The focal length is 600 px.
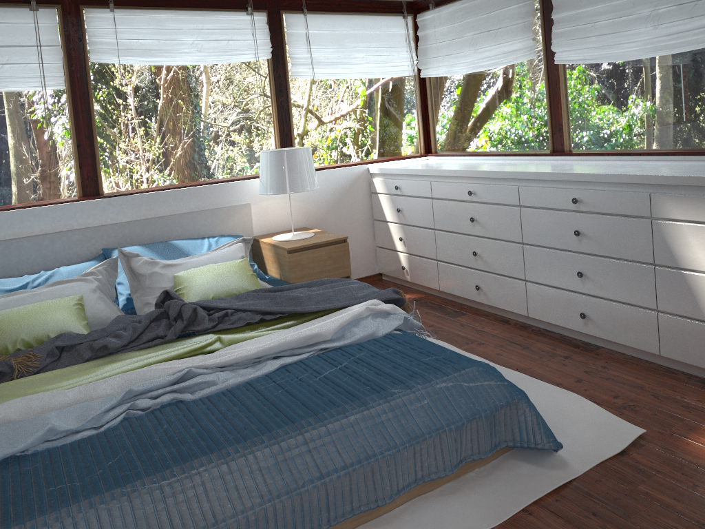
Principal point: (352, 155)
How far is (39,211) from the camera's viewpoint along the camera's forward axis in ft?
11.5

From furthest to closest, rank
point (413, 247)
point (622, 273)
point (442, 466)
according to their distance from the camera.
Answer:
point (413, 247) → point (622, 273) → point (442, 466)

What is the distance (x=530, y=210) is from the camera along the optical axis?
129 inches

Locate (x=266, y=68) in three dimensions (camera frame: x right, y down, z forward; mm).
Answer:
(-630, -633, 4379)

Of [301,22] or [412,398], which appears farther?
[301,22]

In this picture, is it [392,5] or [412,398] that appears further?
[392,5]

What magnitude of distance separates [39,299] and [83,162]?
103 centimetres

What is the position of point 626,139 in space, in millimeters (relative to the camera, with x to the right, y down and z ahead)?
(1615, -94, 3544)

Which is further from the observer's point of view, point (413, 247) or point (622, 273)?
point (413, 247)

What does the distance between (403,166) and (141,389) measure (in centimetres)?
275

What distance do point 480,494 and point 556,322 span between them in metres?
1.47

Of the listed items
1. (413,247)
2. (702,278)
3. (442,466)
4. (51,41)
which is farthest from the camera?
(413,247)

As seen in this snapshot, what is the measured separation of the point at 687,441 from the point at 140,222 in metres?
3.04

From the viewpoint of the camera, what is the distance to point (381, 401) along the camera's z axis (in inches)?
78.6

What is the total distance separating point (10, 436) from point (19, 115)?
228cm

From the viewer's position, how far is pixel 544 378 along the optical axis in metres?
2.72

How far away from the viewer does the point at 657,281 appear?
269 cm

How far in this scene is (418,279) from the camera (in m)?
4.24

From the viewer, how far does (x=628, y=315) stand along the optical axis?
2830 mm

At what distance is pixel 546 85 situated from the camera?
13.1 ft

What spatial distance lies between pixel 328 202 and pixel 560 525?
2932mm

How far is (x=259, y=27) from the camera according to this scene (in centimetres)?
432

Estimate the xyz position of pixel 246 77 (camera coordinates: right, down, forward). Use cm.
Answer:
(-76, -56, 430)
